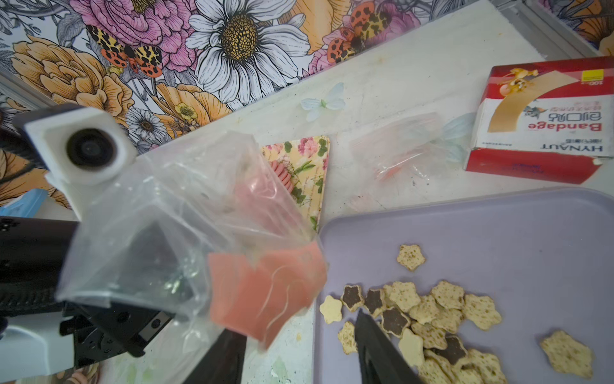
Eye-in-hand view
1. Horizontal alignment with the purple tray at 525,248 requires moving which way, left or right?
Right
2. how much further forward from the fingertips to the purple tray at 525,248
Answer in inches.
Around 4.7 in
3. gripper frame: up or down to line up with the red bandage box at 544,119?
Up
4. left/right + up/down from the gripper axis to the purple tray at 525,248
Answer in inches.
9.2 in to the right, 2.1 in down
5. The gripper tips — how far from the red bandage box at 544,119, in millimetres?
Around 331 mm
